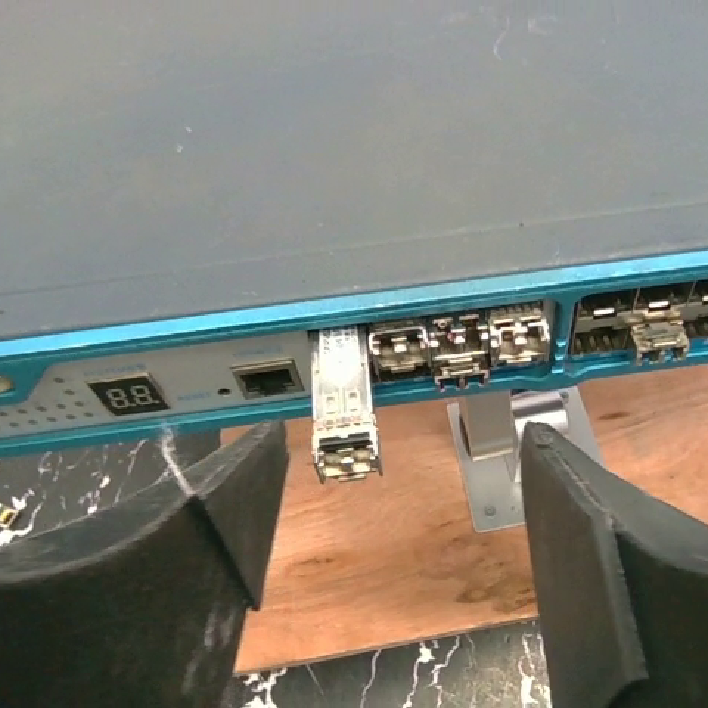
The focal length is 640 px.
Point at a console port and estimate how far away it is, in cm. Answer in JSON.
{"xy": [269, 379], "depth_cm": 16.6}
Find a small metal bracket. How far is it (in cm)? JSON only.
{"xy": [490, 416], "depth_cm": 38.1}
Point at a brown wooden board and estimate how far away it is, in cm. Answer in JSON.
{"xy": [387, 575], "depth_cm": 41.7}
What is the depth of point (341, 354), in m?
0.15
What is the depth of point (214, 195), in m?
0.17
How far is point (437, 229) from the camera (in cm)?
15.9
